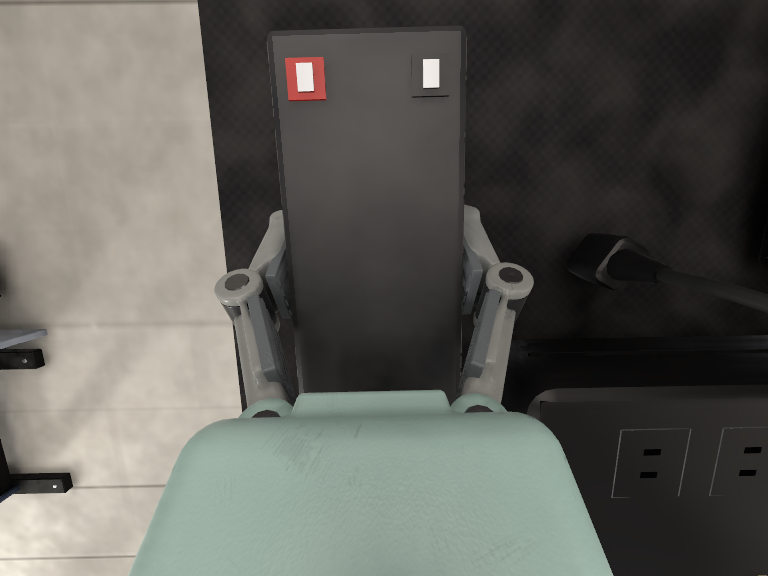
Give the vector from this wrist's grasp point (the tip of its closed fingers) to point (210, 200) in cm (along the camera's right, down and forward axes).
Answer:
(-51.7, -24.2, 76.2)

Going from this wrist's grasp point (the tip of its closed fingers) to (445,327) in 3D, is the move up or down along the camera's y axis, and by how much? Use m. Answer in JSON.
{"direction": "down", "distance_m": 0.035}

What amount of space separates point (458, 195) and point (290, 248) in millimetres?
62

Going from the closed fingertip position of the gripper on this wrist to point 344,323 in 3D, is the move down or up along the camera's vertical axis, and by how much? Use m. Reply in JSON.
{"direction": "down", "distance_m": 0.034}

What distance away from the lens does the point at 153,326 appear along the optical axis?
96.4 centimetres

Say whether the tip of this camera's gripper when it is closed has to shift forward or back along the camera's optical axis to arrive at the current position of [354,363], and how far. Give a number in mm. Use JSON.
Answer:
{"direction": "back", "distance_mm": 20}

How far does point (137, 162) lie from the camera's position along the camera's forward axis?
876mm

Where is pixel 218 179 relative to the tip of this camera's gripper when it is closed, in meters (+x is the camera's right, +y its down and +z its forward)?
(-0.104, -0.050, 0.059)

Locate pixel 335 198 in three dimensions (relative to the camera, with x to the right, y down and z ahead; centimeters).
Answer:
(-1.7, -3.1, 10.4)

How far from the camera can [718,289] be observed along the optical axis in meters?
0.114

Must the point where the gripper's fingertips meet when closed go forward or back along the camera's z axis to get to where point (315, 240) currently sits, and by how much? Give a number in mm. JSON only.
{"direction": "back", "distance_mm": 29}

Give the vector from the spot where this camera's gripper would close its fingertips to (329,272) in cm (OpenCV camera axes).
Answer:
(-1.6, 1.5, -2.7)

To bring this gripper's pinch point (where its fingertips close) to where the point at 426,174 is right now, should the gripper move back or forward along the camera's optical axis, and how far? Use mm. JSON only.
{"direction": "back", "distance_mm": 32}

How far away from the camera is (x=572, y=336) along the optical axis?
8.48 inches

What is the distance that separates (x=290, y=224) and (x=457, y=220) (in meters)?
0.059

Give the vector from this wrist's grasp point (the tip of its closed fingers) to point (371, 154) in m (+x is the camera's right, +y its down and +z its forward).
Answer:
(0.000, -0.025, -0.034)

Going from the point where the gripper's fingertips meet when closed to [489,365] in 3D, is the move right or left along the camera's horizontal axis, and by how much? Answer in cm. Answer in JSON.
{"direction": "right", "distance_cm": 3.2}

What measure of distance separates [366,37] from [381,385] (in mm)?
119

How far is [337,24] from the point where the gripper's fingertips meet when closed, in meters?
0.146

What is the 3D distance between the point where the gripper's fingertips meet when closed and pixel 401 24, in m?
0.145
